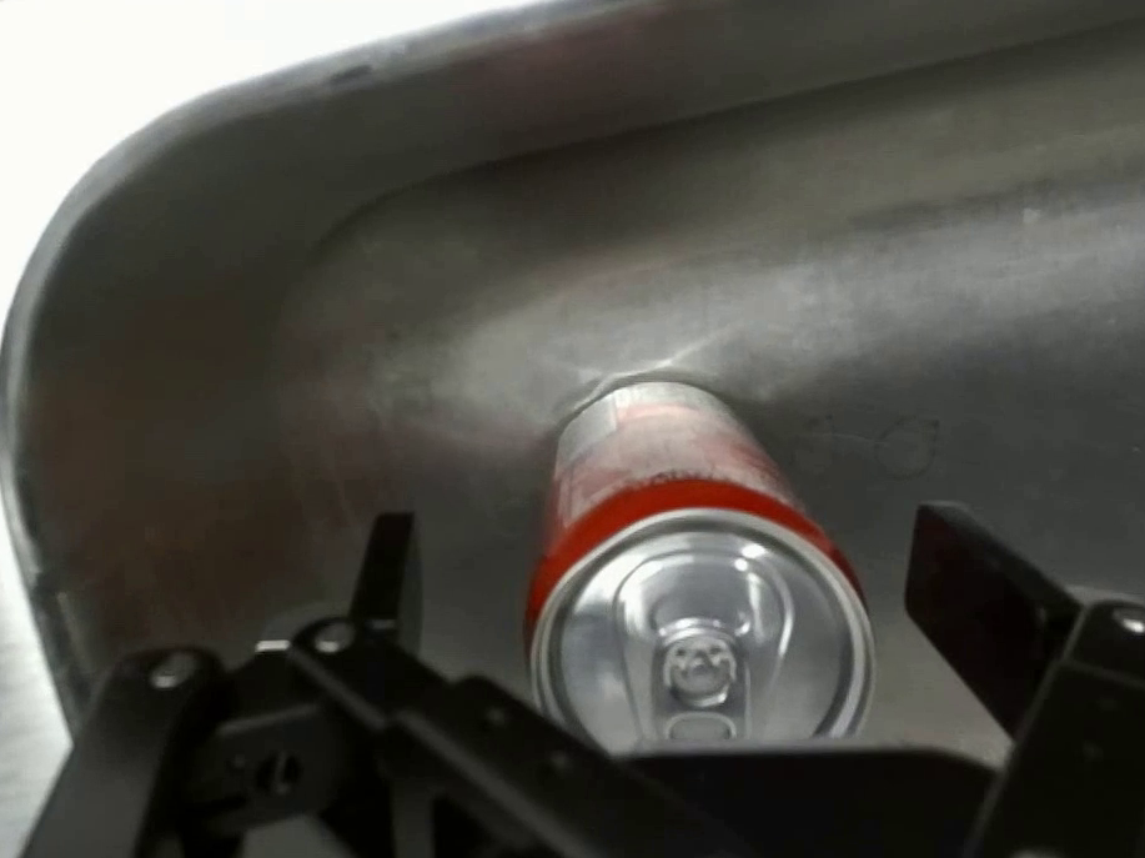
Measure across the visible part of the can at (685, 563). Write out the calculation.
Physical size ≈ 4.8 cm
Opposite edges: (534, 575), (838, 551)
Apparent size = sqrt((838 - 534)^2 + (575 - 551)^2) = 305 px
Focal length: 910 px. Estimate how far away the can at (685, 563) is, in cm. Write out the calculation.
Depth = focal length * physical size / apparent size = 910 * 4.8 / 305 = 14.3 cm
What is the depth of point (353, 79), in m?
0.12
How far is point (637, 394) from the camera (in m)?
0.22
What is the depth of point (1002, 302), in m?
0.23
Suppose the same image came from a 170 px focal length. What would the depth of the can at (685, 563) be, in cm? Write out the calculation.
Depth = focal length * physical size / apparent size = 170 * 4.8 / 305 = 2.7 cm
